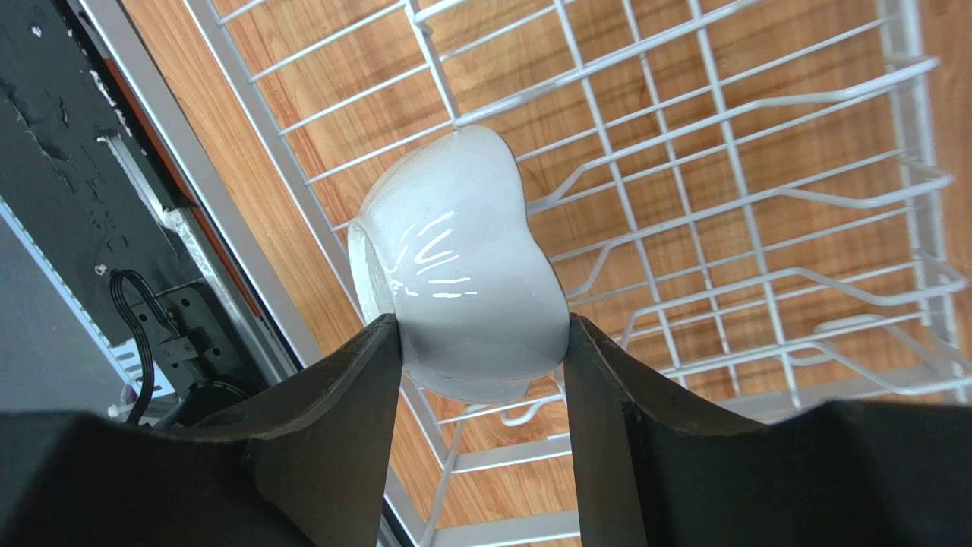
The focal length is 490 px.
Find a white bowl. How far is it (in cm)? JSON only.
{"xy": [450, 267], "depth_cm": 13.3}
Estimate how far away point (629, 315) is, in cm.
29.2
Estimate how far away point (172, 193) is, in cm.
31.5
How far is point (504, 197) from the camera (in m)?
0.134
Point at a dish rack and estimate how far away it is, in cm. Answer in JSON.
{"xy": [805, 316], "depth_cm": 27.5}
